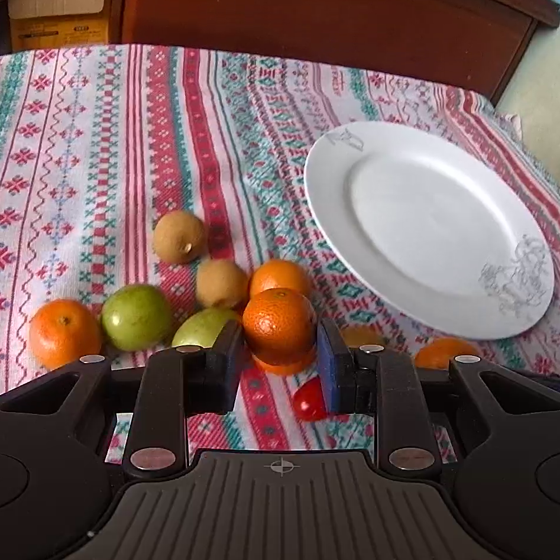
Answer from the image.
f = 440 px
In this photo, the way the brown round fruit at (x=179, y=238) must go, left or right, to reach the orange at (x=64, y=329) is left.
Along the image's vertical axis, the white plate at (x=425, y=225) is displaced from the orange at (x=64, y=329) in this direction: up.
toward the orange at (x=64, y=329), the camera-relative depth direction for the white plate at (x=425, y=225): closer
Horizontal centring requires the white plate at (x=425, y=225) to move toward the left.
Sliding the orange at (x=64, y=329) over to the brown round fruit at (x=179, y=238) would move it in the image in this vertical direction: up.
